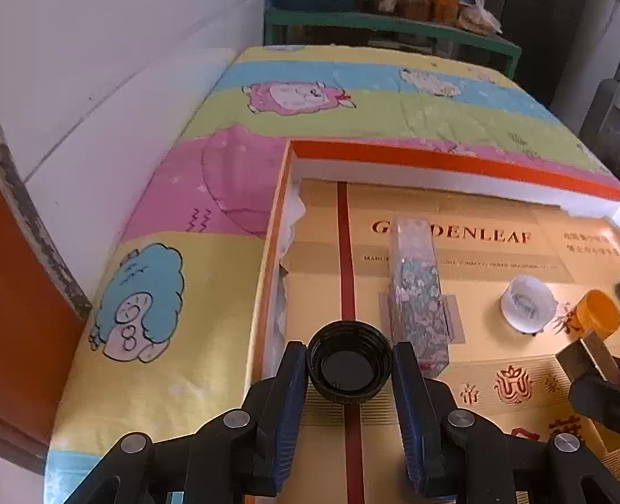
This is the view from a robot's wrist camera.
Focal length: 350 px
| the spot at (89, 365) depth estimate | 141 mm |
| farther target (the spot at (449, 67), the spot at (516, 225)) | The spot at (449, 67) |
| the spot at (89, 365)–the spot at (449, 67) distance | 635 mm |
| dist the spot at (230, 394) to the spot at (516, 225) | 210 mm |
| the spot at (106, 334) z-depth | 153 mm |
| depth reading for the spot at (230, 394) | 136 mm |
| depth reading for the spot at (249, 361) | 113 mm |
